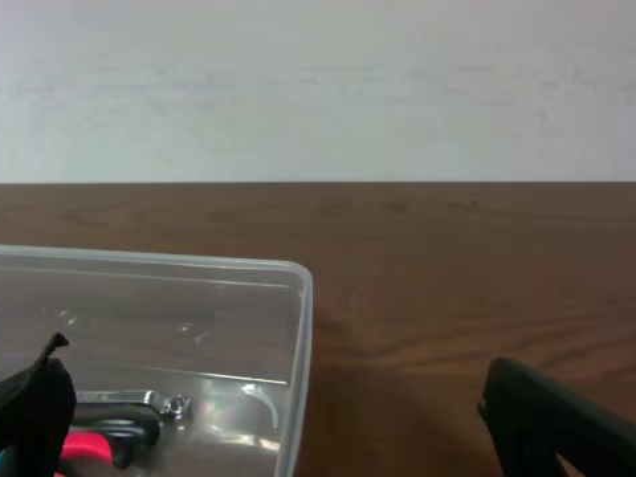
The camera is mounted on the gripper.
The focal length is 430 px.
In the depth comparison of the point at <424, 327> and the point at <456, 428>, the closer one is the point at <456, 428>.
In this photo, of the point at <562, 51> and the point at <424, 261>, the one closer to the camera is the point at <424, 261>.
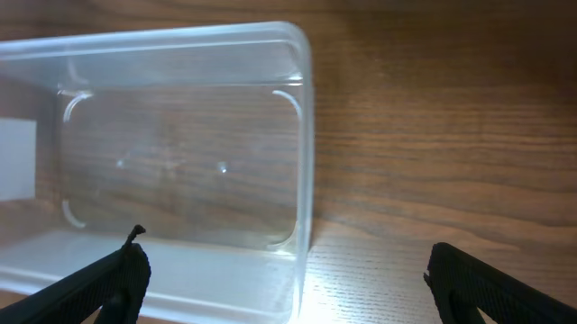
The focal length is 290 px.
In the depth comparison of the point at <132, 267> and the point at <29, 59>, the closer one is the point at <132, 267>.
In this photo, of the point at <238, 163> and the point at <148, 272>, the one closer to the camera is the point at <148, 272>.
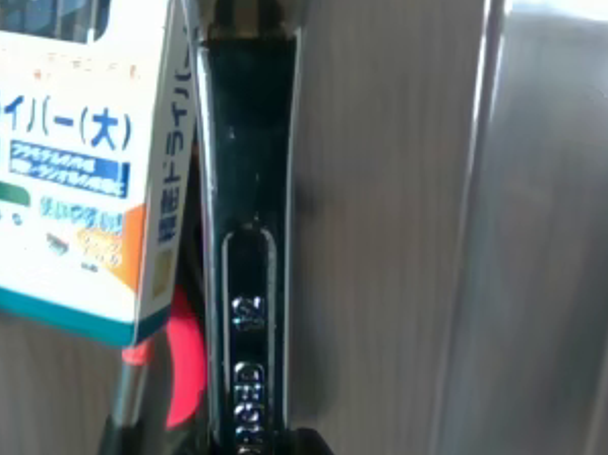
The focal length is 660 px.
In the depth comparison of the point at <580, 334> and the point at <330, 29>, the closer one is the point at <330, 29>.
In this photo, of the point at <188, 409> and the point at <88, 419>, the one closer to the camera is the point at <188, 409>.
